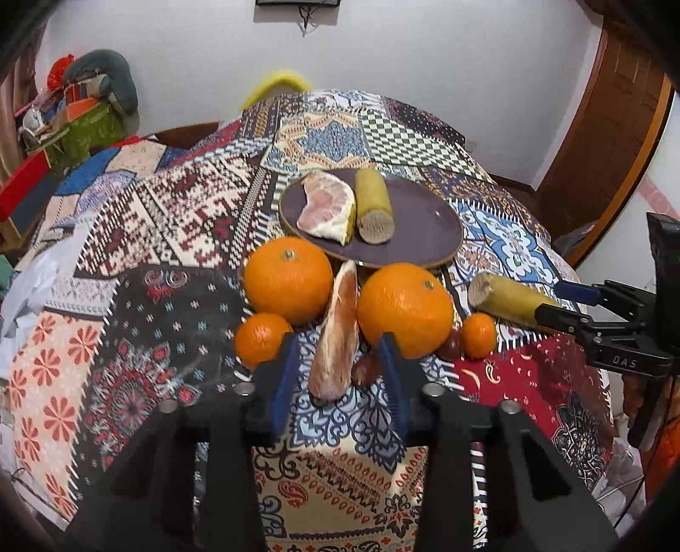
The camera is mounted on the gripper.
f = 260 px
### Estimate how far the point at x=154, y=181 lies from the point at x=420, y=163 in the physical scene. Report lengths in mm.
410

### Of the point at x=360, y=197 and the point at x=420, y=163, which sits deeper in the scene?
point at x=420, y=163

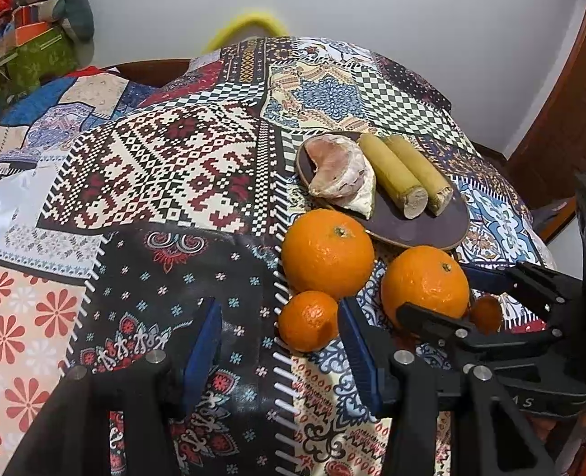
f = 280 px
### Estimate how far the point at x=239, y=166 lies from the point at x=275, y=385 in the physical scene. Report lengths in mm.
178

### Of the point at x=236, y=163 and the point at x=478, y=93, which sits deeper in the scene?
point at x=478, y=93

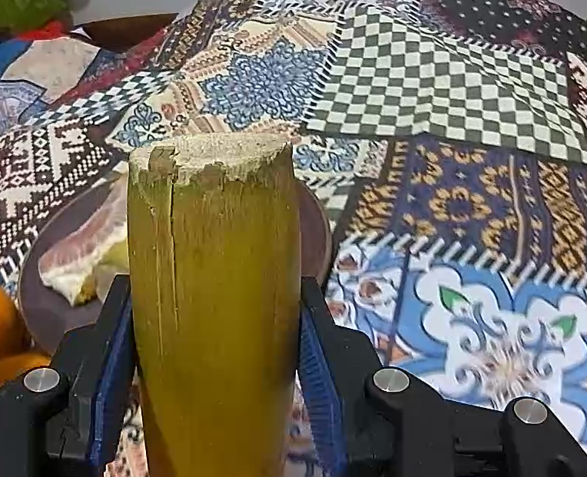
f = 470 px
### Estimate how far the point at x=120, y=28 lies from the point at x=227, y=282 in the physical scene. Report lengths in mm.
995

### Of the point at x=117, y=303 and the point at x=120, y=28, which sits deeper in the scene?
point at x=120, y=28

